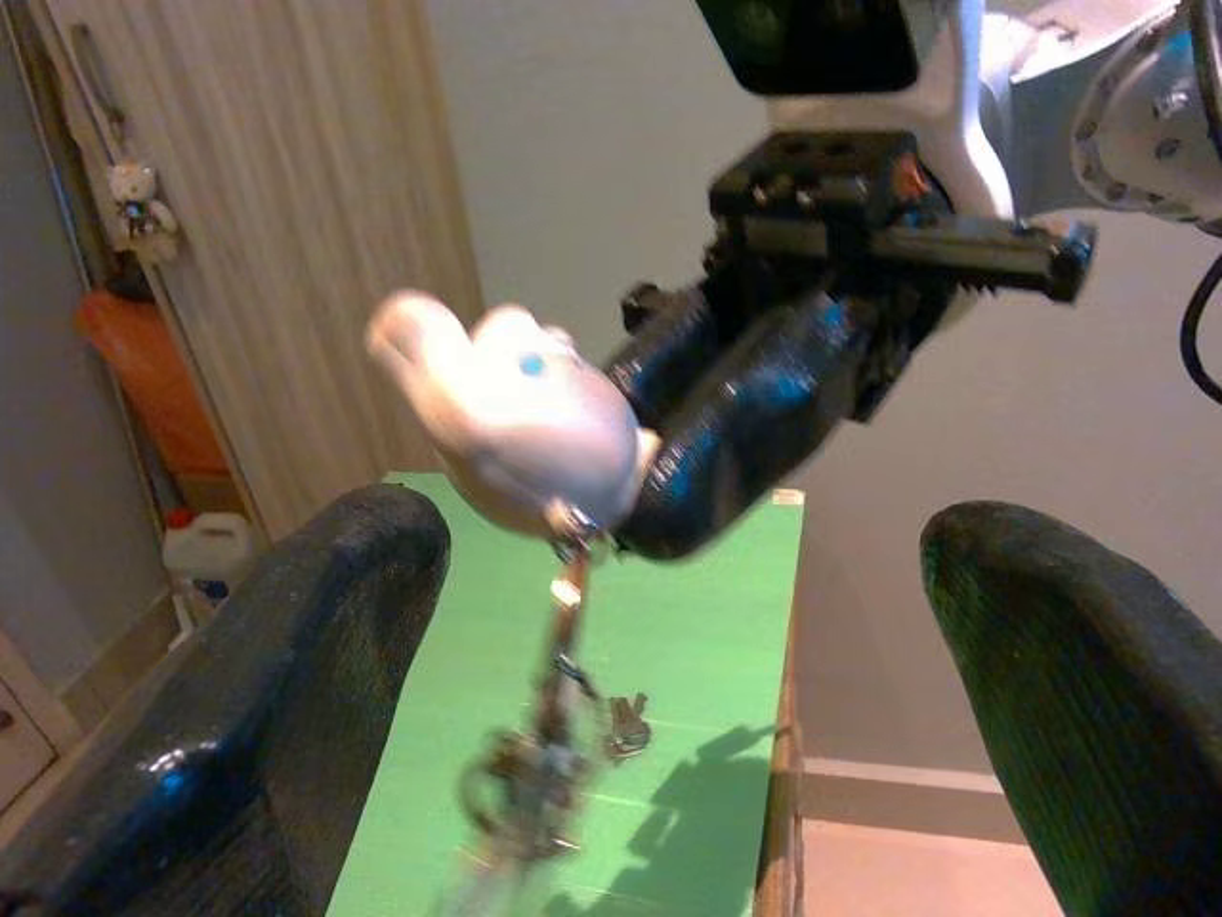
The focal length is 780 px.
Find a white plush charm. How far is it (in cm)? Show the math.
Position in the image: (537, 438)
Opposite edges: (403, 292), (616, 525)
Size in pixels = √((616 - 403)² + (525 - 292)²) = 316 px
Real size ≈ 4.7 cm
Depth = focal length · real size / size in pixels = 780 · 4.7 / 316 = 11.6 cm
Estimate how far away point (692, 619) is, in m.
0.594
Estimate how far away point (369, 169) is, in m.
0.840
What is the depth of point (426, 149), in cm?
82.0
